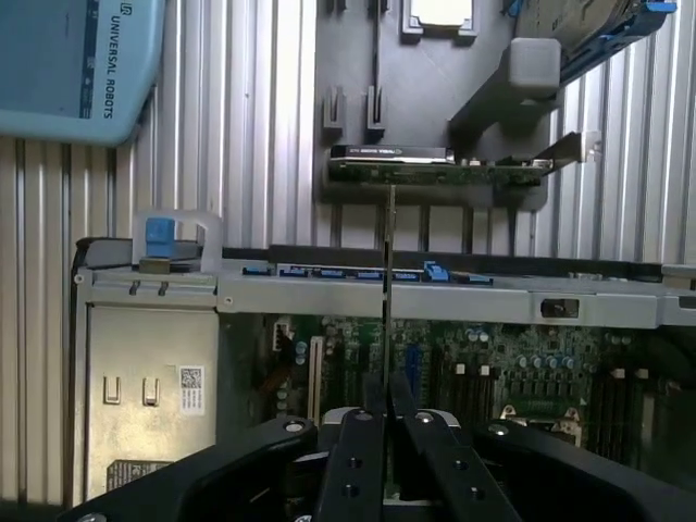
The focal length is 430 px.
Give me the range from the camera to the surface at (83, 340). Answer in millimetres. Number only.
214
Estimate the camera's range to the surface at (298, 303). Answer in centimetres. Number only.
21.3
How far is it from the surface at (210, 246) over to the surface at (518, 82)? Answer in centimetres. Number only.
19.5
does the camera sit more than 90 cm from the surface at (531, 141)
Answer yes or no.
no
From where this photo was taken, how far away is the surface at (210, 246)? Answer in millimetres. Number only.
240
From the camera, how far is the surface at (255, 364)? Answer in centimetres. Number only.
32.3
